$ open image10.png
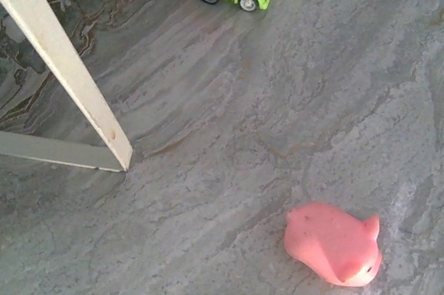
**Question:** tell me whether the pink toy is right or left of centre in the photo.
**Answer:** right

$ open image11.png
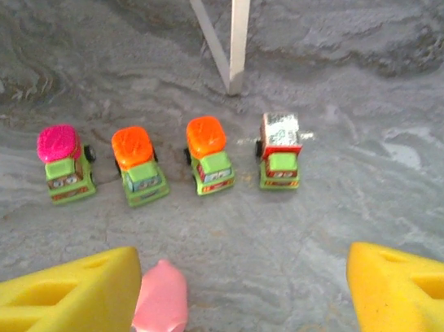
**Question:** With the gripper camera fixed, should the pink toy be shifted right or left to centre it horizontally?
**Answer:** right

